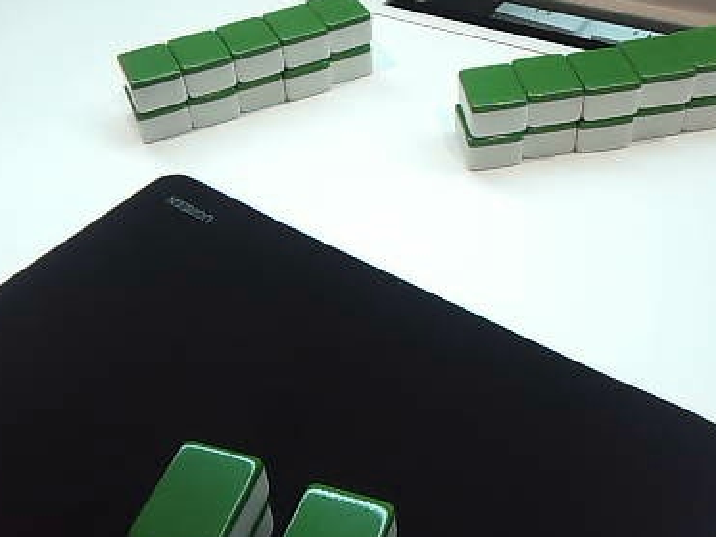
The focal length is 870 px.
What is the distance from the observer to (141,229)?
496 millimetres

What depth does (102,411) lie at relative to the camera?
0.401 metres

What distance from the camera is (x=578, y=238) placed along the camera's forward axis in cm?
46.5

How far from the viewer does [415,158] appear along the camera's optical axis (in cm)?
53.1

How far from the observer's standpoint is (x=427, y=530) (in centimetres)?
34.3

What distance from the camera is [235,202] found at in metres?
0.506

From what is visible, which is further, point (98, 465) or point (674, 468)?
point (98, 465)

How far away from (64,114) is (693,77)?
40.8 cm

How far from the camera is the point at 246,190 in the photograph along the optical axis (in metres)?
0.521

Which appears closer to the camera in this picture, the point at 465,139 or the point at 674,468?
the point at 674,468

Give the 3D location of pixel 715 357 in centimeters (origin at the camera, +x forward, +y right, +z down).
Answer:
(39.7, 16.3, 4.1)

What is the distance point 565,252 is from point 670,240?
56mm

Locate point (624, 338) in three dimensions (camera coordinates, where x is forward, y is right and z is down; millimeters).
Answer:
(410, 126, 33)

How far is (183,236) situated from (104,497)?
166 mm

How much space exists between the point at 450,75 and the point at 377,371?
0.886 ft

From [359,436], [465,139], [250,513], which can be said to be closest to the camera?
[250,513]

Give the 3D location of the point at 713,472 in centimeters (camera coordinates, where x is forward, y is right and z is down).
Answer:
(35.1, 14.3, 8.2)

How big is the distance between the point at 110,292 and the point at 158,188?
0.287 ft

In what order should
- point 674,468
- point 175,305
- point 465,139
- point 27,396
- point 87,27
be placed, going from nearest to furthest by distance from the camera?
point 674,468, point 27,396, point 175,305, point 465,139, point 87,27

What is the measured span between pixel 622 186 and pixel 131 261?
277 mm

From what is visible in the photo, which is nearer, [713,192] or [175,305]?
[175,305]

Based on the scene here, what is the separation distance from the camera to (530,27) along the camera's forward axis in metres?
0.639

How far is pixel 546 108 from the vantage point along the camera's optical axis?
1.624 feet
